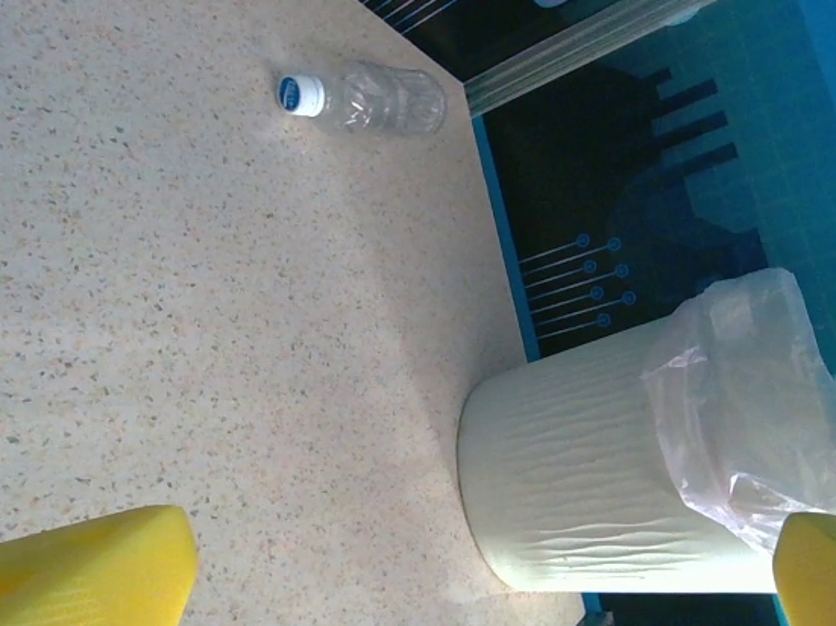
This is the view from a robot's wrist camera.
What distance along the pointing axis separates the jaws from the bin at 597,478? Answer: 0.294 meters
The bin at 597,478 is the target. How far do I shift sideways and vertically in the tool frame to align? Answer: 0.090 meters right, then 0.248 meters down
